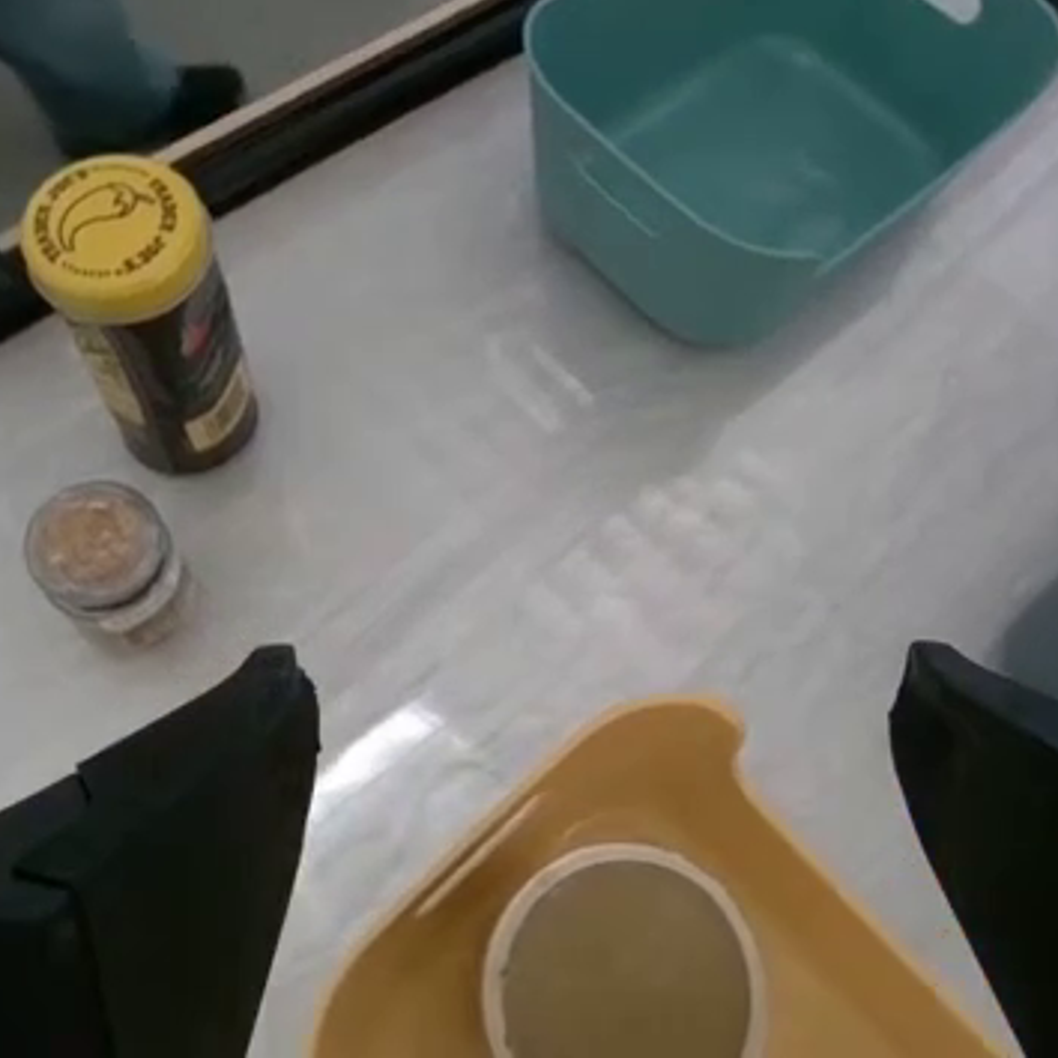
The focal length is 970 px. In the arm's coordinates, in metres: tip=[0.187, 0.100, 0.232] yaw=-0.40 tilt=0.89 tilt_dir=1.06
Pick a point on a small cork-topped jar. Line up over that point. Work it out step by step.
Small cork-topped jar: at (103, 560)
Spot straight below the gripper: (456, 946)
Error right in the picture ≈ -0.110 m
Error up in the picture ≈ 0.096 m
Picture right, in the arm's axes = (cos(yaw), sin(yaw)) = (cos(-0.40), sin(-0.40)) = (0.921, -0.389)
Picture up, in the arm's axes = (-sin(yaw), cos(yaw)) = (0.389, 0.921)
Move = error right * picture right + error up * picture up = -0.110 * (0.921, -0.389) + 0.096 * (0.389, 0.921) = (-0.064, 0.131) m
Goal = tip + move = (0.187, 0.100) + (-0.064, 0.131) = (0.123, 0.231) m
Distance to move = sqrt((-0.064)^2 + 0.131^2) = 0.146 m
Lined up already (within 0.02 m)? 0.146 >= 0.02, so no
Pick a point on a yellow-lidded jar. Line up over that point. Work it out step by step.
Yellow-lidded jar: at (118, 225)
Spot straight below the gripper: (456, 946)
Error right in the picture ≈ -0.107 m
Error up in the picture ≈ 0.165 m
Picture right, in the arm's axes = (cos(yaw), sin(yaw)) = (cos(-0.40), sin(-0.40)) = (0.921, -0.389)
Picture up, in the arm's axes = (-sin(yaw), cos(yaw)) = (0.389, 0.921)
Move = error right * picture right + error up * picture up = -0.107 * (0.921, -0.389) + 0.165 * (0.389, 0.921) = (-0.034, 0.194) m
Goal = tip + move = (0.187, 0.100) + (-0.034, 0.194) = (0.153, 0.294) m
Distance to move = sqrt((-0.034)^2 + 0.194^2) = 0.197 m
Lined up already (within 0.02 m)? 0.197 >= 0.02, so no
